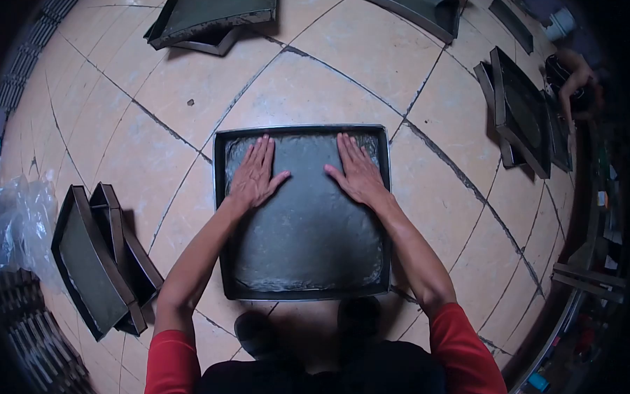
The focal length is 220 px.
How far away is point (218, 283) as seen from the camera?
1.648ft

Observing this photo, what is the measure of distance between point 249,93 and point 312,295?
56.0 centimetres

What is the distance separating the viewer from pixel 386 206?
1.337 feet

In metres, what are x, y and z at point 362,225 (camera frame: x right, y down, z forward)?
(0.119, 0.071, 0.521)

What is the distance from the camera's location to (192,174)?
506 millimetres

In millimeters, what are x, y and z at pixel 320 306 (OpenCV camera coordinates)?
(16, 291, 520)

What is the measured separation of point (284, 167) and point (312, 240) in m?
0.189

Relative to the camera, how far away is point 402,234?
374 mm

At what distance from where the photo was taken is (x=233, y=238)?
19.82 inches

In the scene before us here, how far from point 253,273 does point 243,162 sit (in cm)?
27.8

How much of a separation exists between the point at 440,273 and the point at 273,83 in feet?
1.923

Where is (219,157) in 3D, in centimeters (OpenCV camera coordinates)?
(-22.7, -9.6, 47.1)

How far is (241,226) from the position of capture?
19.85 inches

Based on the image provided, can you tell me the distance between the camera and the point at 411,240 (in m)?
0.365

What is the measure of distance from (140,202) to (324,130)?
572 mm

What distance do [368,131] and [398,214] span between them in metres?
0.238

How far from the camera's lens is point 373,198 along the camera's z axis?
42.2cm

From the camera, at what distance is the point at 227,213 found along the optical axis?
0.385 m
